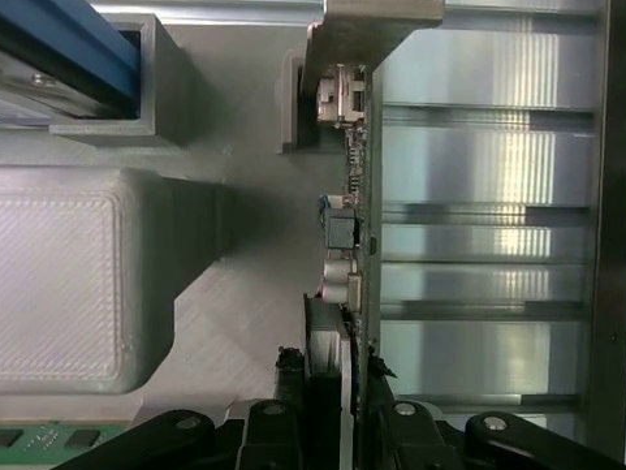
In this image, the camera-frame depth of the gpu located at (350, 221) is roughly 133 mm.
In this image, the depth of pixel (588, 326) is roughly 206 mm.
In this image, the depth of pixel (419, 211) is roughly 210 mm.
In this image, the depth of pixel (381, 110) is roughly 206 mm.
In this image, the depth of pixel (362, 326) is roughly 131 mm.
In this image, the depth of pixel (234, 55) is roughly 196 mm.
